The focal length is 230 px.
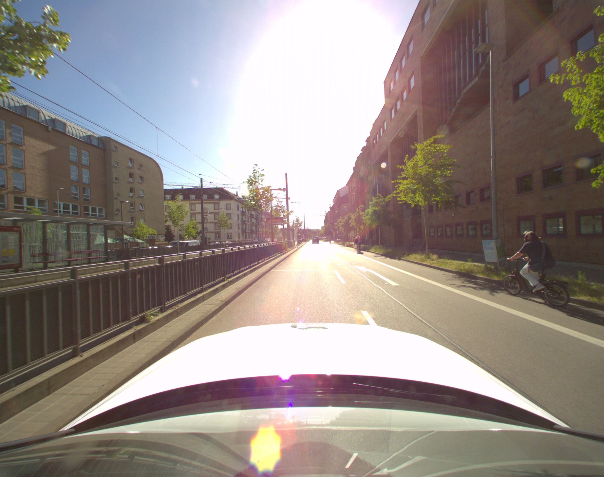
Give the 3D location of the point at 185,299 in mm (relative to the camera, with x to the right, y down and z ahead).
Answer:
(-2504, 1272, 4693)

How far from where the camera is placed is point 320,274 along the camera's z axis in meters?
9.55

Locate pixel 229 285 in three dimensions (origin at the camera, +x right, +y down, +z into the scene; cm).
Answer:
(-229, 143, 675)

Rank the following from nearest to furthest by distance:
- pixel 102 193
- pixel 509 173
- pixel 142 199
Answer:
pixel 509 173
pixel 102 193
pixel 142 199

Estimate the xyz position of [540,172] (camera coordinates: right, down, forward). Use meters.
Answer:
(10.05, -2.74, 9.68)

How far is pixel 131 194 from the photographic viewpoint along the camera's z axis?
141 feet

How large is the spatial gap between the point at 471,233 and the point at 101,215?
49.7m

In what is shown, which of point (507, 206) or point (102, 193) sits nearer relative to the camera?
point (507, 206)

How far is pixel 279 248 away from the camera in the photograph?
1823cm

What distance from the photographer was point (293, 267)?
11.8 m

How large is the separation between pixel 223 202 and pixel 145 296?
2971 inches

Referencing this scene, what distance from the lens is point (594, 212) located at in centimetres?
789

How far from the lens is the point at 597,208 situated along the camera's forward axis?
7.80 m

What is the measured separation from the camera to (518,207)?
424 inches

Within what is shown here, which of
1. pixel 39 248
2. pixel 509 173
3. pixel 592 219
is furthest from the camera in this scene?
pixel 39 248

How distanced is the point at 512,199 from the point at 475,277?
5.79 m

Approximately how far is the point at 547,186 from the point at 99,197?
51.4m

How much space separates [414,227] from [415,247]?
2.02 meters

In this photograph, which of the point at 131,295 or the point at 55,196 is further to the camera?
the point at 55,196

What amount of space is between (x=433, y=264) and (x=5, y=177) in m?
46.0

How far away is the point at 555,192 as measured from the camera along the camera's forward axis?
909 cm

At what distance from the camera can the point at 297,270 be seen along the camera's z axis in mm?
10619

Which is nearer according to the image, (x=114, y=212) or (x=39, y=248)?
(x=39, y=248)
